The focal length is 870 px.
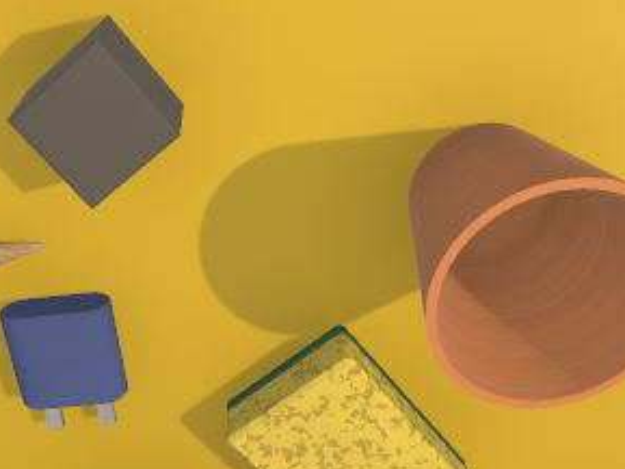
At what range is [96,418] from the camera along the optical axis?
355mm

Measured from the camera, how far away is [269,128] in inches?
12.35

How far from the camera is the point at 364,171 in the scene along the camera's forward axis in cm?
32.4

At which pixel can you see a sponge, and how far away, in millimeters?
(349, 448), 339 millimeters

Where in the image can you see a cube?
(100, 113)

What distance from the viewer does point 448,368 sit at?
25.9 cm

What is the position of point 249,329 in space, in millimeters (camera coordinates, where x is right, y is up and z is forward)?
(-25, -38, 345)

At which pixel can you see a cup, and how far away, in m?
(541, 269), 0.317 m

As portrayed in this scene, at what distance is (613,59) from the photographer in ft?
1.04

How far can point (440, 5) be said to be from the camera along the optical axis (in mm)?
304

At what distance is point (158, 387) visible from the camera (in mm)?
352

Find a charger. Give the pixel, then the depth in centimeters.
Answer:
[65,353], 32.1 centimeters

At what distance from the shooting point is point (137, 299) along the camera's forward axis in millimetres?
335
